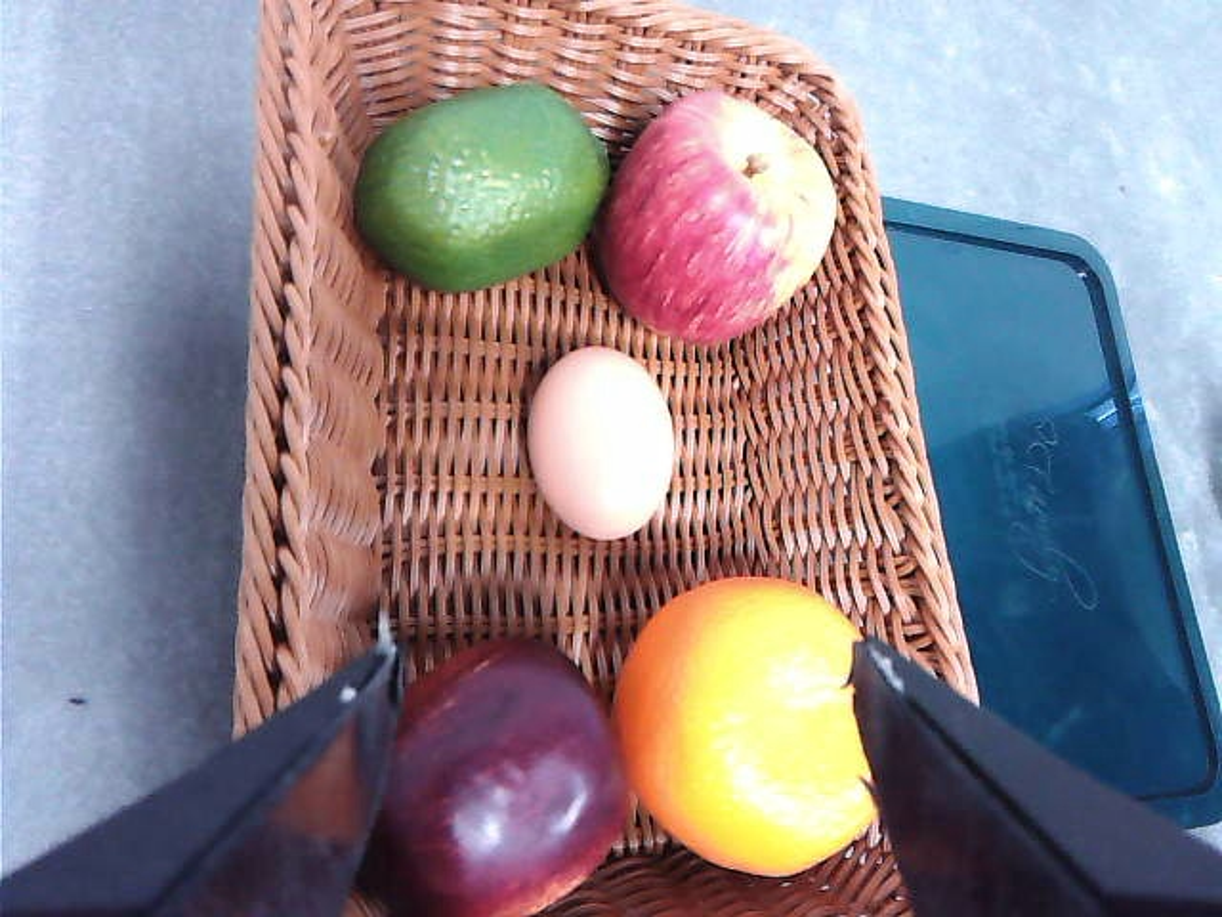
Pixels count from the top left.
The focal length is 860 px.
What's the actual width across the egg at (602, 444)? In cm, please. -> ~4.3 cm.
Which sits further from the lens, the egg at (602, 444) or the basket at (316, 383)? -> The egg.
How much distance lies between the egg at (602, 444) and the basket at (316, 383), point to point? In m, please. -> ~0.080 m.
